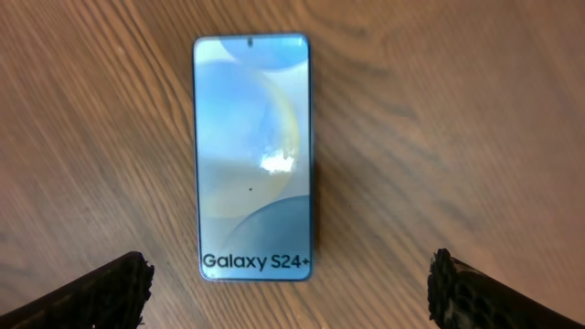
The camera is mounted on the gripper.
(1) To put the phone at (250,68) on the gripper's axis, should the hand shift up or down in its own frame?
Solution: up
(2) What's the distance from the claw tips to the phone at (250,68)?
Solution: 132 mm
